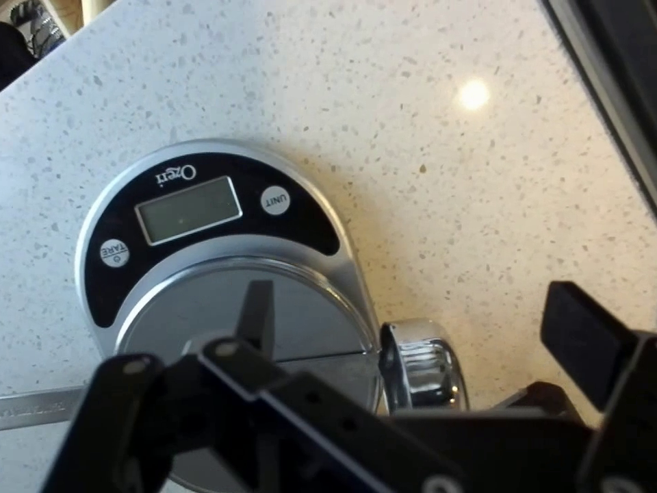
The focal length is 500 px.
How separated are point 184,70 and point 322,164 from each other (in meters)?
0.089

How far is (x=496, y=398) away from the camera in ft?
1.050

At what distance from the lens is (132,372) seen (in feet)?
0.338

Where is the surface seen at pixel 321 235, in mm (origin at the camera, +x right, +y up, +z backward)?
(-4, 6, -268)

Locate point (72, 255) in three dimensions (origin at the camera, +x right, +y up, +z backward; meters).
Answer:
(-0.148, -0.005, -0.285)

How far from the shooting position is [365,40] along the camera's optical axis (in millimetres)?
268

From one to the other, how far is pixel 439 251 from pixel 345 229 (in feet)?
0.204

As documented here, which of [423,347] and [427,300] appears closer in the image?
[423,347]

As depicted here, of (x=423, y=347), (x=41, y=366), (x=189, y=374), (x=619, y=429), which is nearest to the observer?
(x=619, y=429)

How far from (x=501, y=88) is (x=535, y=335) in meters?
0.148

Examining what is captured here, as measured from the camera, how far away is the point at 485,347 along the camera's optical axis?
1.022ft

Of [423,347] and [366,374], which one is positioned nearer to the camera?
[423,347]

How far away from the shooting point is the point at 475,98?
278 millimetres

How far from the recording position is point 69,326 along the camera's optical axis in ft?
0.965

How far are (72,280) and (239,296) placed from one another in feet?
0.356

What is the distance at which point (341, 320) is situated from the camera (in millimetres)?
261

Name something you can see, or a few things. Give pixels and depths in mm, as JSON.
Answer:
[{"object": "flat metal handle", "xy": [1, 414], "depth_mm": 263}, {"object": "kitchen scale", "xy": [247, 247], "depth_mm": 264}, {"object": "silver cylinder", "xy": [431, 366], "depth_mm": 204}]

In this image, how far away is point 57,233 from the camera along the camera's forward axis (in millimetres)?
282
